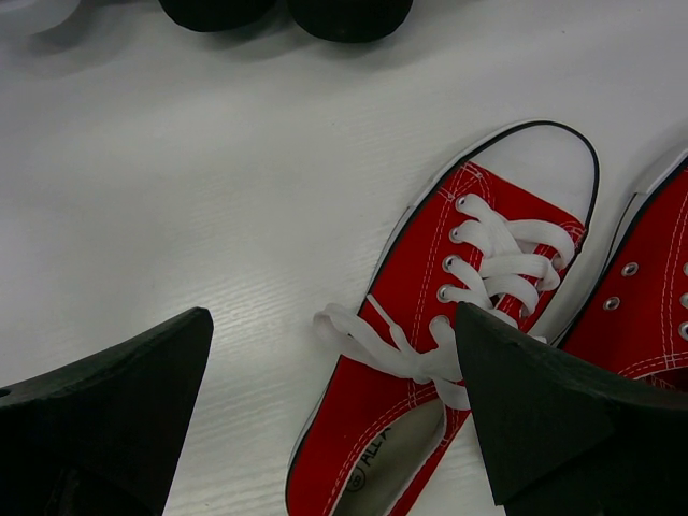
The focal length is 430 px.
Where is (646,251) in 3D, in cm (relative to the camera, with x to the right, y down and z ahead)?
(14.6, -0.5, 20.4)

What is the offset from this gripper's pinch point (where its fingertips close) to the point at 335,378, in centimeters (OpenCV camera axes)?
(0.0, 3.9, 6.3)

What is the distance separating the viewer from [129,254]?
0.26 metres

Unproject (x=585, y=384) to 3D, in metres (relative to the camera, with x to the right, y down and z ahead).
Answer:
(0.044, 0.023, 0.077)

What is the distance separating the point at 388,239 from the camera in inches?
9.93

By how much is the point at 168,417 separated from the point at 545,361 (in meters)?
0.10

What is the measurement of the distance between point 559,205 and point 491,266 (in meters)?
0.05

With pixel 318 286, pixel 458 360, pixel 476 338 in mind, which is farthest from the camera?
pixel 318 286

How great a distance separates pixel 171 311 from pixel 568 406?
22.7 centimetres

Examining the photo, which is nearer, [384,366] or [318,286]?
[384,366]

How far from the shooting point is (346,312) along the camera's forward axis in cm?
19.8

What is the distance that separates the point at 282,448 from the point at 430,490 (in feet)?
0.28

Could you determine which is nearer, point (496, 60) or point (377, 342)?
point (377, 342)

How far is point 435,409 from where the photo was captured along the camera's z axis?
184 mm

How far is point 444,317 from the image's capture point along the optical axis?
0.611ft

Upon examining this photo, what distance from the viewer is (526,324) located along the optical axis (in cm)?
19.6

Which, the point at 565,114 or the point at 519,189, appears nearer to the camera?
the point at 519,189

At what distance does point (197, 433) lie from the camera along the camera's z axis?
241 mm

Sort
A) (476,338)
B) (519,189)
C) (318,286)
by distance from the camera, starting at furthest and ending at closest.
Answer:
(318,286)
(519,189)
(476,338)

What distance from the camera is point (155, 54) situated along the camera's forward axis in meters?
0.27

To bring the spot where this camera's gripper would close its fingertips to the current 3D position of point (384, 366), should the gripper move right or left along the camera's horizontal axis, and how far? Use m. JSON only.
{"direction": "right", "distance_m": 0.021}

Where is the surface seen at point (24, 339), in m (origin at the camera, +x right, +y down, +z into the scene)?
(-0.193, 0.047, 0.252)

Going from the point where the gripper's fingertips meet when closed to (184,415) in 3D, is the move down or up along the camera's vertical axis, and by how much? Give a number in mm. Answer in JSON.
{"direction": "down", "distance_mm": 26}

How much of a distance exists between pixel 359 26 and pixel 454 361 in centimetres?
17.8

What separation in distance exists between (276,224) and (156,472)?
0.17m

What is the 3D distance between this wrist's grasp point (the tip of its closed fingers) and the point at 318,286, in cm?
10.1

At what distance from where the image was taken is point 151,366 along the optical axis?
104 millimetres
